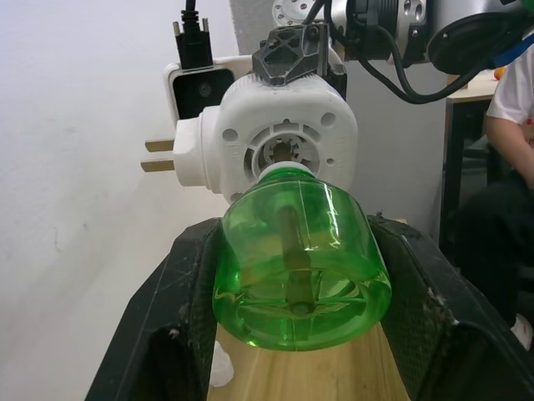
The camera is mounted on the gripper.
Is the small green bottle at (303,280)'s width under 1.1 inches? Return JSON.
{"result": false}
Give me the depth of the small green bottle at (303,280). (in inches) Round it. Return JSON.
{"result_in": 3}
